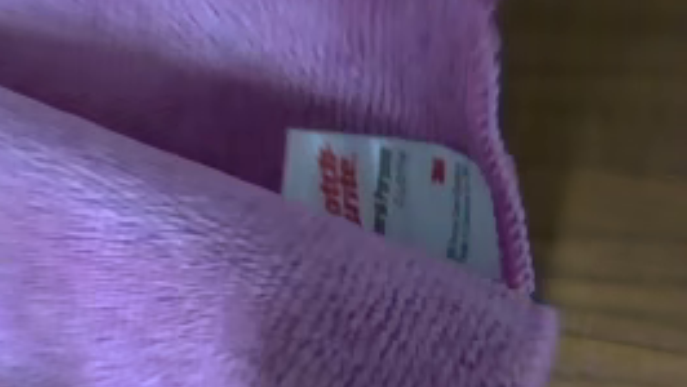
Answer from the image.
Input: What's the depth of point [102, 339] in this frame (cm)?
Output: About 13.3cm
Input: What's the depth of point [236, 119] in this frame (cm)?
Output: About 14.5cm
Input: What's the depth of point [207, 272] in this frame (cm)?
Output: About 12.8cm
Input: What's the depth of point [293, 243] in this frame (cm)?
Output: About 12.9cm
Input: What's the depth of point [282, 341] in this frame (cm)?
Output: About 12.5cm
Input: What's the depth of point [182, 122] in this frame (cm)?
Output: About 14.5cm
